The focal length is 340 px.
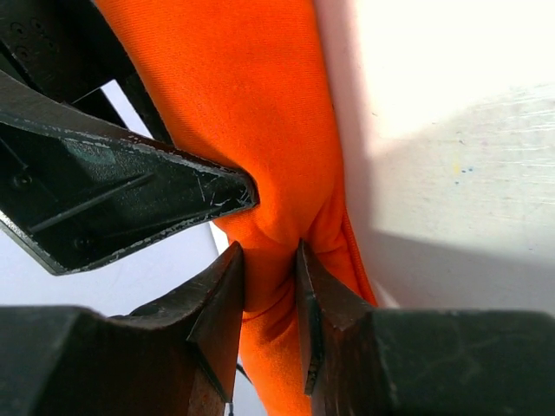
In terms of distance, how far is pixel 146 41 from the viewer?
105 mm

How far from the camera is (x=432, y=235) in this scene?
0.326 ft

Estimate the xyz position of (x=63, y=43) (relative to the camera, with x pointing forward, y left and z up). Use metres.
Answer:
(0.150, 0.098, 0.072)

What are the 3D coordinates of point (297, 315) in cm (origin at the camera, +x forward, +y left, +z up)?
(13.9, -0.5, -4.5)

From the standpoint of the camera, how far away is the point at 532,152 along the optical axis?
0.066 m

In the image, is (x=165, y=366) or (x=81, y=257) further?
(x=81, y=257)

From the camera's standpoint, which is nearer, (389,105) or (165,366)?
(165,366)

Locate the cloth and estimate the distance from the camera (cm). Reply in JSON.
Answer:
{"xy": [252, 113], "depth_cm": 11.3}

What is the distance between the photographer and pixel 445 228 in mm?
94

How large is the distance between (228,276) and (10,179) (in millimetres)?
83

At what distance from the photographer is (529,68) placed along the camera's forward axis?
62 millimetres

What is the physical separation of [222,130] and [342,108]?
1.69 inches

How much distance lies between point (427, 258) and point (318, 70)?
0.238 feet

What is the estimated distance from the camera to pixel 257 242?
13.0 cm

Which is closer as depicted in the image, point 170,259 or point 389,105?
point 389,105

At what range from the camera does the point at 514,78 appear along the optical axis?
0.065 meters

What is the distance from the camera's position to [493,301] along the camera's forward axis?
0.283 ft

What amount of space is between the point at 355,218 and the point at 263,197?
40mm
